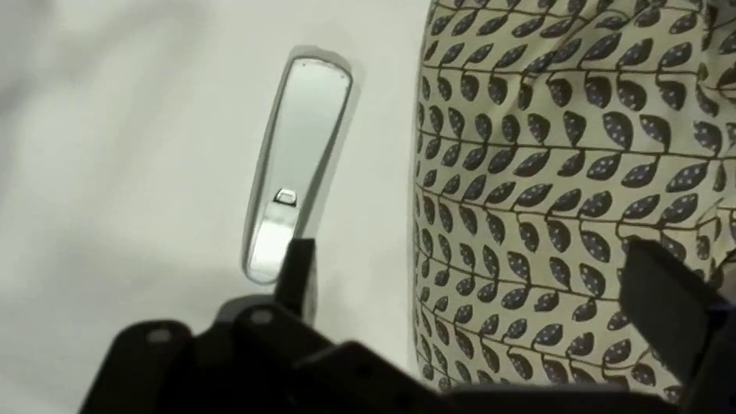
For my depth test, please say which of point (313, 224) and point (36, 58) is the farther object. Point (313, 224) is further.
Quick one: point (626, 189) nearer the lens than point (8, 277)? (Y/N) Y
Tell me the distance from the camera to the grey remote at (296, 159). Estimated at 41.2 cm.
